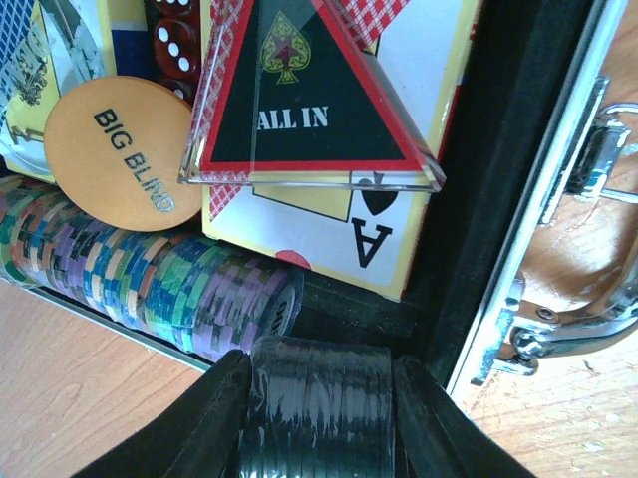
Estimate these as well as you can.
Would you say the spot at pixel (322, 247) or the spot at pixel (285, 49) is farther from the camera? the spot at pixel (322, 247)
What's the 3D distance the spot at pixel (285, 425) to the spot at pixel (39, 34)? 126 mm
Let me know the depth of the spot at pixel (39, 34). 111 mm
